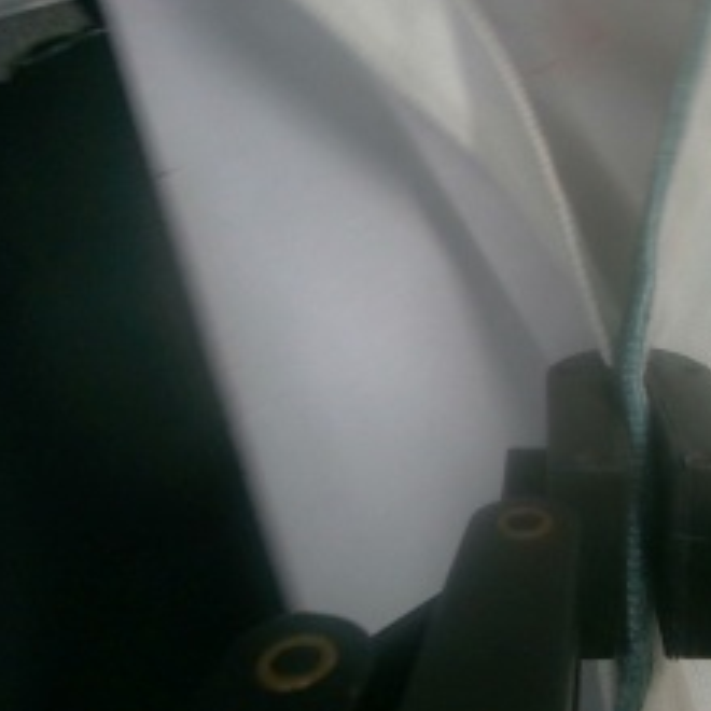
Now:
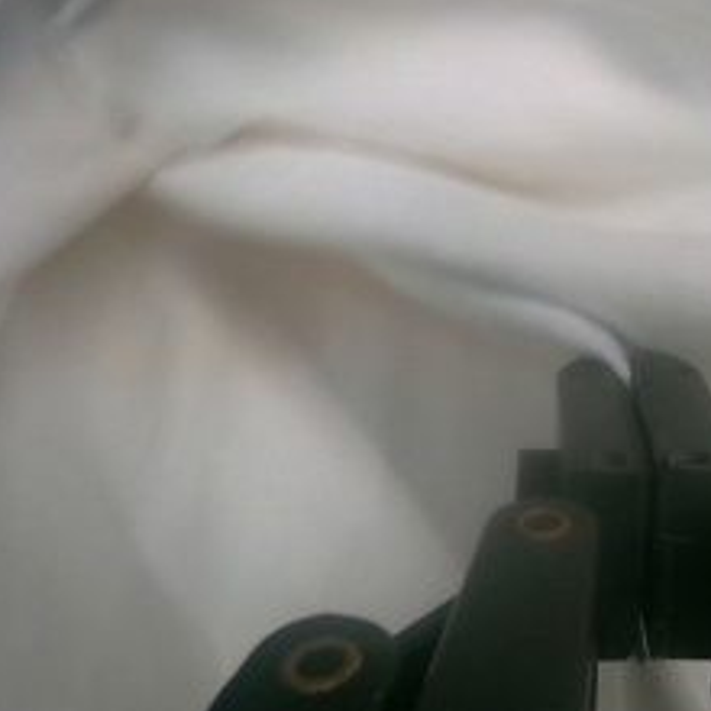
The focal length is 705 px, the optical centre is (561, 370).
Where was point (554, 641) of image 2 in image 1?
on the gripper
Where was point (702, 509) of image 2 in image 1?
on the gripper
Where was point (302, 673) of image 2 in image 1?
on the gripper
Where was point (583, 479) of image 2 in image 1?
on the gripper
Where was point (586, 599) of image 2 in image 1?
on the gripper
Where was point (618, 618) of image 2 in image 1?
on the gripper
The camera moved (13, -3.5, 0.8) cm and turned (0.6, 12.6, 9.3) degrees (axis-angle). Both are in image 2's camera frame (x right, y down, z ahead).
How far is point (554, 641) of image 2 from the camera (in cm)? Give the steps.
Match in image 1: it moves with the camera, so can't triangulate
Depth ≈ 5.6 cm
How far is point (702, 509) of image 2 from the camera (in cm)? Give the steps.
Match in image 1: it moves with the camera, so can't triangulate
Depth ≈ 8.0 cm
